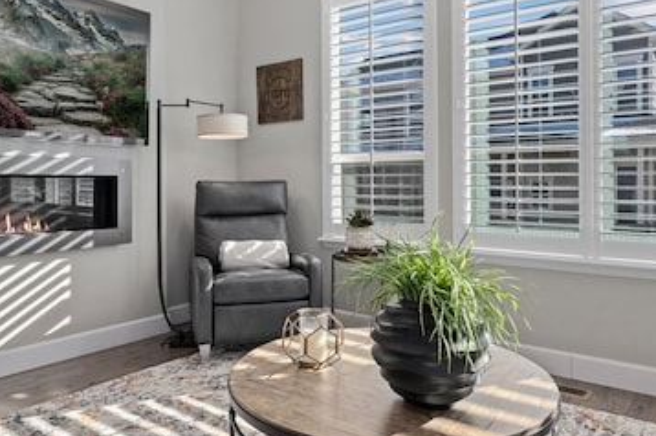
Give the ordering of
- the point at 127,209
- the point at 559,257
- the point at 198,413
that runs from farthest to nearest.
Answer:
the point at 127,209 > the point at 559,257 > the point at 198,413

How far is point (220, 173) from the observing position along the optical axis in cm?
447

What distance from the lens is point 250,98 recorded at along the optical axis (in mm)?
4480

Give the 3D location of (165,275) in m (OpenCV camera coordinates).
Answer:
(-1.20, 0.42, 4.05)

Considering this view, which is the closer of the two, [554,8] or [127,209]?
[554,8]

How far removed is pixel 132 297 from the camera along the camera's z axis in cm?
378

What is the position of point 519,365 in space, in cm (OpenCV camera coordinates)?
(63, 48, 186)

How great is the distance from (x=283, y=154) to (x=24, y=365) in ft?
7.43

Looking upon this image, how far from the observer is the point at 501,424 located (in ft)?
4.66

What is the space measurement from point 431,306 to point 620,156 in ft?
6.55

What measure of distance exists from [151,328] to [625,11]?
3521mm

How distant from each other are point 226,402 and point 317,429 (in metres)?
1.43

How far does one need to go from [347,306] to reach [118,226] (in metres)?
1.68

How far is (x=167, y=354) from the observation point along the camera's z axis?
3.46m

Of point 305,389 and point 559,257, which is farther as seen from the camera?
point 559,257

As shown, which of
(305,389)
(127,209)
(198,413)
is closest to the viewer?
(305,389)

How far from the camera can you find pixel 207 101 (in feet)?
14.1

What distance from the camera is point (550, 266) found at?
3.13m

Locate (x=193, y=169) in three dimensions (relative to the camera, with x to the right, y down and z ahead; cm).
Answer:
(-106, -39, 422)

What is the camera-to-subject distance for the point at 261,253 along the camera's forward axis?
3712mm

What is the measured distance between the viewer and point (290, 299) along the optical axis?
3.41 m

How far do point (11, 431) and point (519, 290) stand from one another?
269 cm

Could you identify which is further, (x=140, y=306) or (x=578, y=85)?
(x=140, y=306)
